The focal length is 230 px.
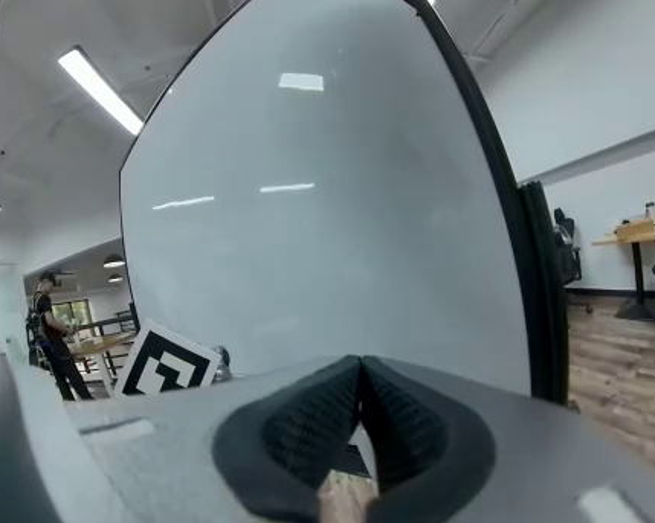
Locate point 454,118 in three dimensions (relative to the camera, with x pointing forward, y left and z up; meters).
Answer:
(0.185, -0.126, 0.146)

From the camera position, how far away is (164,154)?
1.745 ft

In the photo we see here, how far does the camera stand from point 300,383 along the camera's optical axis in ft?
0.264

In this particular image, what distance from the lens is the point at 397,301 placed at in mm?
247

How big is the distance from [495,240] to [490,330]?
9.4 cm

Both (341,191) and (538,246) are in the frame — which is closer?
(538,246)

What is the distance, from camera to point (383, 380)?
0.087 meters

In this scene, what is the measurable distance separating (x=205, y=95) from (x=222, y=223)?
300 mm

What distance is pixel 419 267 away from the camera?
0.229 meters

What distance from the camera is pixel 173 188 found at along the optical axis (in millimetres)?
506

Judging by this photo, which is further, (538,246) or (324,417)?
(538,246)

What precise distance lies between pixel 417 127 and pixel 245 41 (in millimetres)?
413

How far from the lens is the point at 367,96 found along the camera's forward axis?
0.230 m

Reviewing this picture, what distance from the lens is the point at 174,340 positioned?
0.519 ft

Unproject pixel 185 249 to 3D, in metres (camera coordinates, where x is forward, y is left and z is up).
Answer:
(0.493, 0.324, 0.023)

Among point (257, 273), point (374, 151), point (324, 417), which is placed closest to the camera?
point (324, 417)

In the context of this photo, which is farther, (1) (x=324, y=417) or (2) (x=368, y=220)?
(2) (x=368, y=220)

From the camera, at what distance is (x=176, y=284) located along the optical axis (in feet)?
1.793

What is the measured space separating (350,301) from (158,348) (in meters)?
0.202

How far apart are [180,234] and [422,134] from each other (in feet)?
1.752

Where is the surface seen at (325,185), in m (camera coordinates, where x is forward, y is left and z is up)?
(0.276, 0.003, 0.094)

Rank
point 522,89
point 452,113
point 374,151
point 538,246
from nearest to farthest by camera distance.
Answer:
1. point 538,246
2. point 452,113
3. point 374,151
4. point 522,89

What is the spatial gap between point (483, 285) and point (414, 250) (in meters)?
0.079
